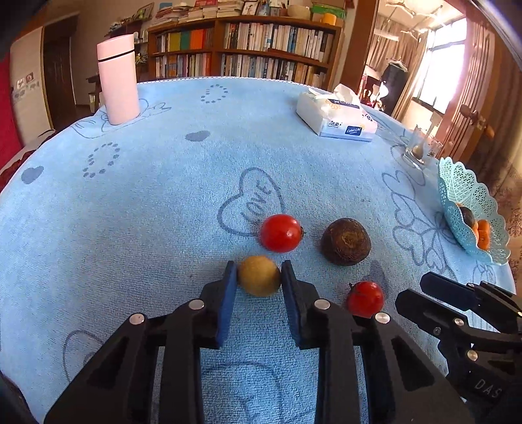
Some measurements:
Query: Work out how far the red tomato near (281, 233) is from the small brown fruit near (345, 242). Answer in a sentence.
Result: I'd say 5.0 cm.
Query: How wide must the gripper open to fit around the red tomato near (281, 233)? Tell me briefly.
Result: Just about 2.9 cm.
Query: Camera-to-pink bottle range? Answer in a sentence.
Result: It's about 22.5 cm away.
